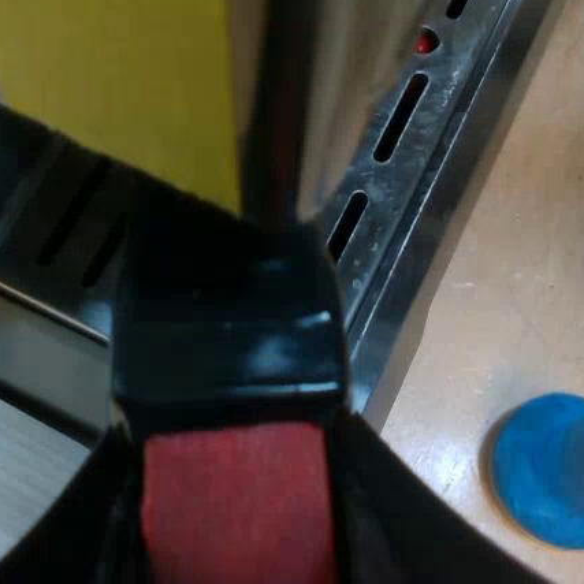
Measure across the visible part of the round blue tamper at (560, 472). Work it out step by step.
Real size ≈ 4.9 cm
Edges: (560, 394), (560, 546)
Size in pixels = 546 - 394 = 152 px
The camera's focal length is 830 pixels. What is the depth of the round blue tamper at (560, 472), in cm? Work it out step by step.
Depth = focal length × real size / size in pixels = 830 × 4.9 / 152 = 26.8 cm
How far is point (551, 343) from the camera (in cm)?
30.2
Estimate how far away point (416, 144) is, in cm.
26.9
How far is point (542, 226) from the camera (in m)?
0.32
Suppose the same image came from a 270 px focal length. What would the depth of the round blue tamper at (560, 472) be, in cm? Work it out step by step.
Depth = focal length × real size / size in pixels = 270 × 4.9 / 152 = 8.7 cm
